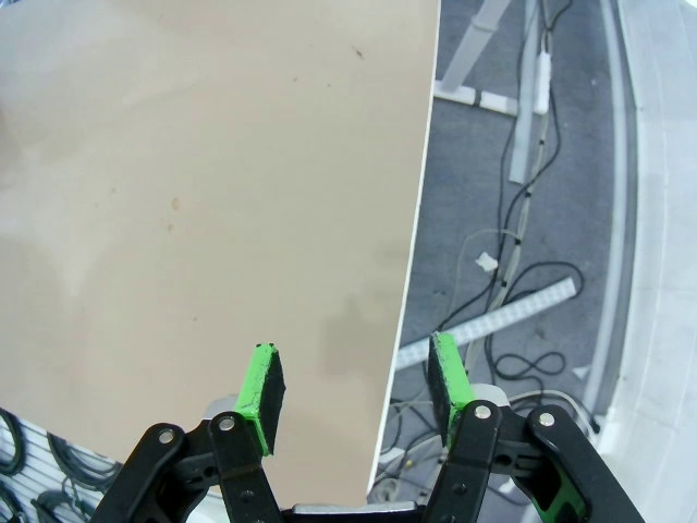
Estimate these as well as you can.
Is the surface at (581, 413) further back in the scene than the surface at (412, 157)? -> yes
Depth of the surface at (288, 363) from the viewer (feet)? -> ~1 foot
distance camera the surface at (516, 106)
[feet] -> ~4 feet
Is the surface at (529, 129) nearer than 2.5 feet to the camera or not? -> no
